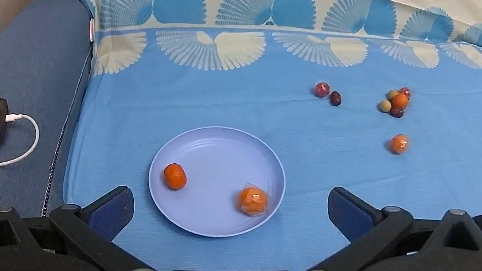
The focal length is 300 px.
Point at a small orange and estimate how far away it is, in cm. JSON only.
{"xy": [173, 172], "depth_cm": 41.7}
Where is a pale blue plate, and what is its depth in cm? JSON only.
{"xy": [220, 161], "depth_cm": 47.1}
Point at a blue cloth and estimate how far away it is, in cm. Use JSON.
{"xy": [37, 65], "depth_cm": 41.8}
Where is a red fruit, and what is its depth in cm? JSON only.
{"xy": [323, 89], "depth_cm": 60.9}
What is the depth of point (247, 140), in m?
0.493
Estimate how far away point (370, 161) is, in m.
0.494
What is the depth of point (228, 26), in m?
0.754
